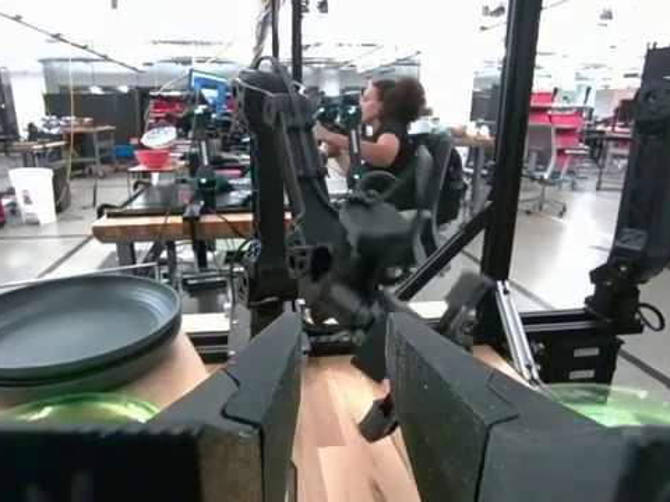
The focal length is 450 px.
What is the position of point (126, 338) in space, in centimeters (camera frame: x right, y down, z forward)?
(-19.1, 8.0, 40.0)

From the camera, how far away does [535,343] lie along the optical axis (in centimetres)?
76.5

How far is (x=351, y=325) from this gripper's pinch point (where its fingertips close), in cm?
33.7

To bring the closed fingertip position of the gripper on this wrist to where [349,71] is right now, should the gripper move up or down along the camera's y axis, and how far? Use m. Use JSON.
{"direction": "up", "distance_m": 1.978}

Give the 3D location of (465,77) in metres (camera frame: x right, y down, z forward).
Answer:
(1.430, -1.915, 5.065)

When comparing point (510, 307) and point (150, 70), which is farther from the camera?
point (150, 70)

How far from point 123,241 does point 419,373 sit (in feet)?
5.650

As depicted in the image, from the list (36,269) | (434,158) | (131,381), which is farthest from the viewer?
(36,269)

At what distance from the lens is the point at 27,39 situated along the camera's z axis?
4.565m

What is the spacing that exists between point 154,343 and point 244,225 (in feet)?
4.255

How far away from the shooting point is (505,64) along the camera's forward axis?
65.3 centimetres

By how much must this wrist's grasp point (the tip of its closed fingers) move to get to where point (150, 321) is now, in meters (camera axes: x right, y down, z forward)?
(-0.183, 0.048, 0.316)

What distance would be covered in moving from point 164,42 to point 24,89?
162.4cm

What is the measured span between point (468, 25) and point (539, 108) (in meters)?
1.203

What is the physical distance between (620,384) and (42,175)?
204.21 inches

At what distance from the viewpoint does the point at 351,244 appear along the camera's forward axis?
1.404 feet

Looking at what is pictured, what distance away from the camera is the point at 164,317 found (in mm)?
428

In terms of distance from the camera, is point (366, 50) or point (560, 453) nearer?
point (560, 453)

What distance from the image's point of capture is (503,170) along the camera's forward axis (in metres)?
0.684

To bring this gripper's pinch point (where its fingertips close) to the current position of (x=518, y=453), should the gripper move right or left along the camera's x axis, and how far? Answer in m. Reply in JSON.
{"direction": "right", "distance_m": 0.018}

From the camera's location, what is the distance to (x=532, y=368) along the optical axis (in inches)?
26.23

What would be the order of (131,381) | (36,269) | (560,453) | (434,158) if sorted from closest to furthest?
1. (560,453)
2. (131,381)
3. (434,158)
4. (36,269)

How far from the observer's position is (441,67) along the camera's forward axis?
4.991 meters

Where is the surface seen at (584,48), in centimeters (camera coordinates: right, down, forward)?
(257.2, -210.3, 480.8)

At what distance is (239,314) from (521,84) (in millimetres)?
563

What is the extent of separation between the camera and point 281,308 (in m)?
0.699

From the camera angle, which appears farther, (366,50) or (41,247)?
(366,50)
